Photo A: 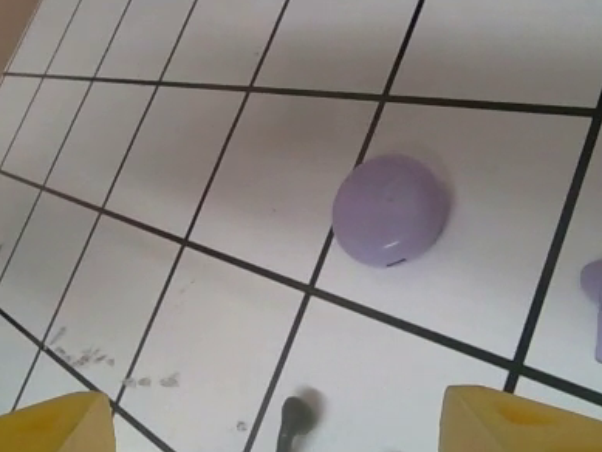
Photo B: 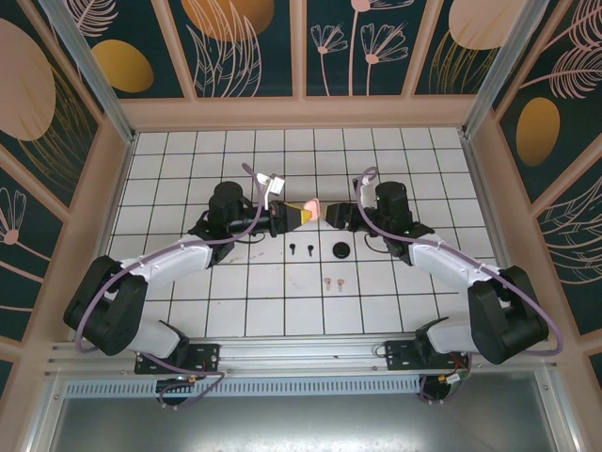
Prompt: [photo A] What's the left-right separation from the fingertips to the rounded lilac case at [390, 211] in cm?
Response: right: 4.9 cm

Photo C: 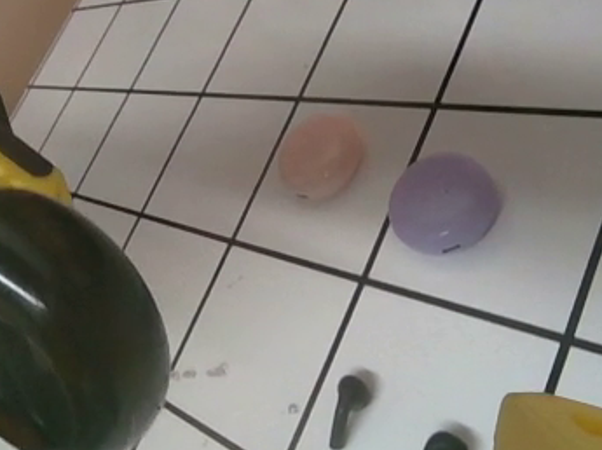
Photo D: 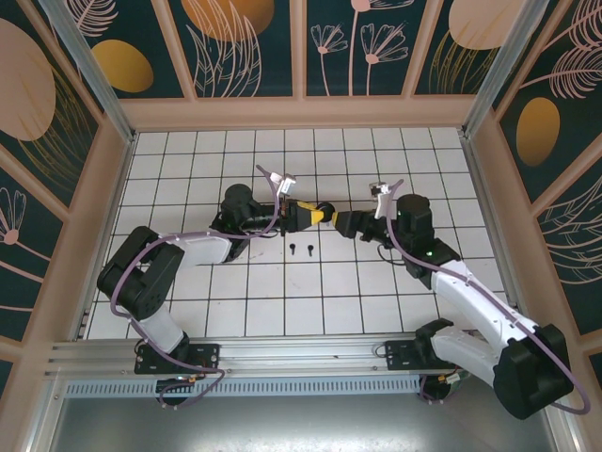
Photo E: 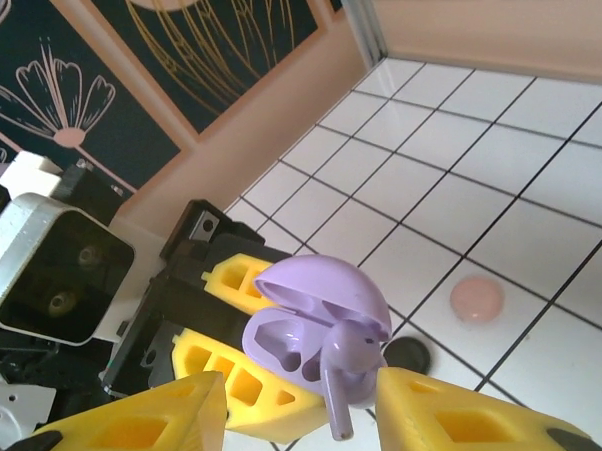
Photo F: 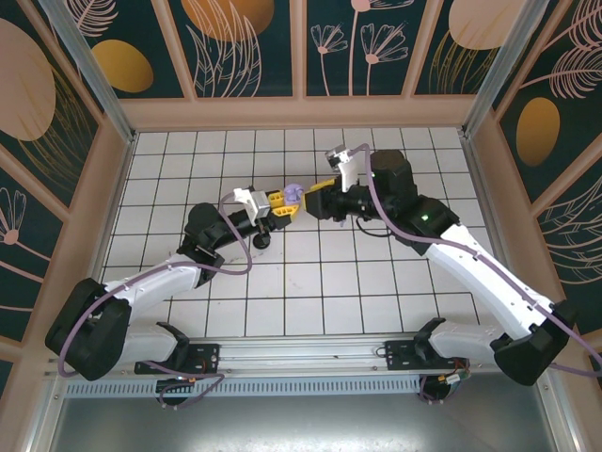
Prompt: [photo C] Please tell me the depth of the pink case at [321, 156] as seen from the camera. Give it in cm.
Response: about 37.5 cm

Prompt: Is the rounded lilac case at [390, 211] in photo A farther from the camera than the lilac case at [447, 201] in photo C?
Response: no

